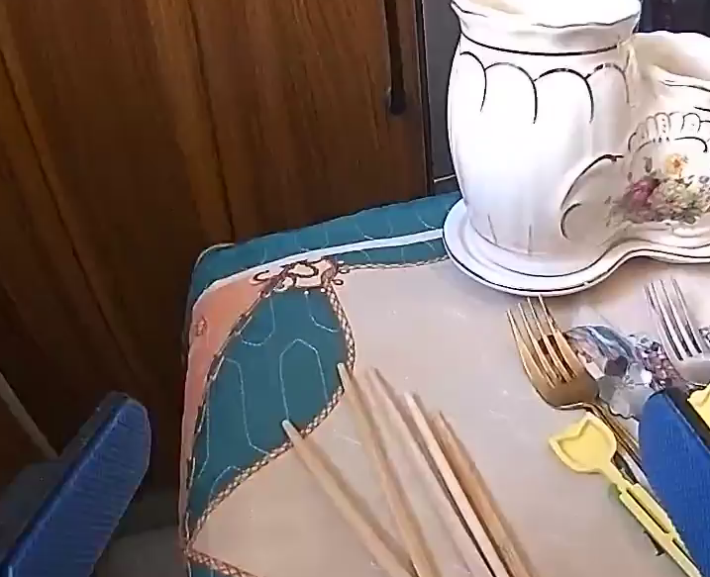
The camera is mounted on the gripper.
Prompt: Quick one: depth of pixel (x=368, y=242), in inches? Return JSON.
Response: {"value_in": 14.1}

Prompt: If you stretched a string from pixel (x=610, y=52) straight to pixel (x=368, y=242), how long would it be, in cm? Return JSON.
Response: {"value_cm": 18.1}

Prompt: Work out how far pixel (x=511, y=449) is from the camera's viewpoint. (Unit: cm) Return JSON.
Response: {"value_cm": 24.4}

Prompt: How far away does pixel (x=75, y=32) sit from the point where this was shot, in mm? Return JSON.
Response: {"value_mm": 390}

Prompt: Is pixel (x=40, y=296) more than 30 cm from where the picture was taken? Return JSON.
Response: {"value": true}

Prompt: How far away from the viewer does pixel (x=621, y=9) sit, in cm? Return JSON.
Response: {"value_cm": 21.7}

